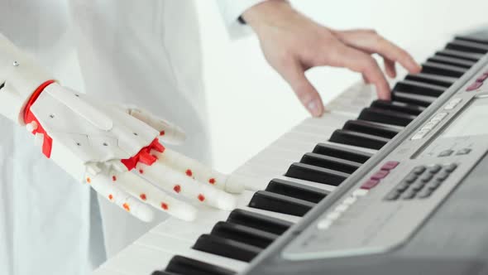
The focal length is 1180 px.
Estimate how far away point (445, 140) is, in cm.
147.4
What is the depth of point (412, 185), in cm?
134.5
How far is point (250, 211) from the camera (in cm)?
138.7
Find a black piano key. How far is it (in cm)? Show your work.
Pixel: (227, 248)
Edges: (196, 242), (259, 253)
Size in pixels = sqrt((259 - 196)**2 + (253 - 242)**2) = 64 px
Physical size ~ 7.0 cm
Depth = focal length * physical size / size in pixels = 1180 * 7.0 / 64 = 129.1 cm
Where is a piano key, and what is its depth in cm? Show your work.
Pixel: (257, 211)
Edges: (238, 201), (298, 220)
Size in pixels = sqrt((298 - 238)**2 + (220 - 201)**2) = 63 px
Physical size ~ 7.5 cm
Depth = focal length * physical size / size in pixels = 1180 * 7.5 / 63 = 140.5 cm
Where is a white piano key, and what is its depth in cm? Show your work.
Pixel: (187, 251)
Edges: (139, 238), (245, 267)
Size in pixels = sqrt((245 - 139)**2 + (267 - 238)**2) = 110 px
Physical size ~ 12.2 cm
Depth = focal length * physical size / size in pixels = 1180 * 12.2 / 110 = 130.9 cm
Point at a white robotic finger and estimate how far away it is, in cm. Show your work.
Pixel: (186, 186)
Edges: (137, 166), (235, 205)
Size in pixels = sqrt((235 - 137)**2 + (205 - 166)**2) = 105 px
Physical size ~ 12.5 cm
Depth = focal length * physical size / size in pixels = 1180 * 12.5 / 105 = 140.5 cm
